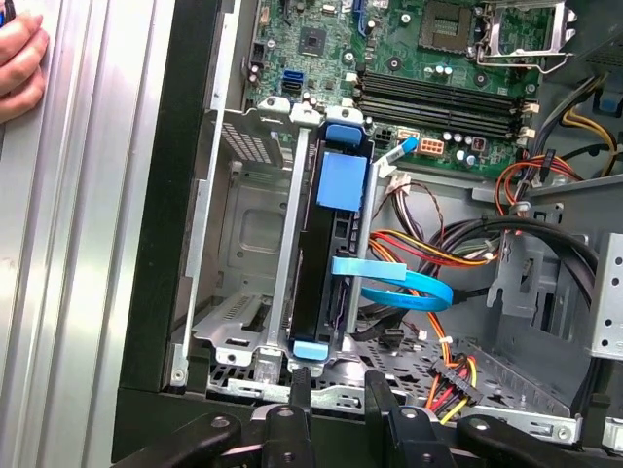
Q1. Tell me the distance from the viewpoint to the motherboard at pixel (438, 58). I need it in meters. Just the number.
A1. 0.324

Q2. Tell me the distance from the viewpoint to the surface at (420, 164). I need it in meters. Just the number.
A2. 0.328

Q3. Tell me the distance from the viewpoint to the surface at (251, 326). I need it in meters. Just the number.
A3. 0.234

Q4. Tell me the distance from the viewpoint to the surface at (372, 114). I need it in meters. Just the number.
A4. 0.316

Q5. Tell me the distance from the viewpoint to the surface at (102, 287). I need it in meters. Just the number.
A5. 0.341

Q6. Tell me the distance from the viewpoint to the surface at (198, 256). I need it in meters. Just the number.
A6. 0.174

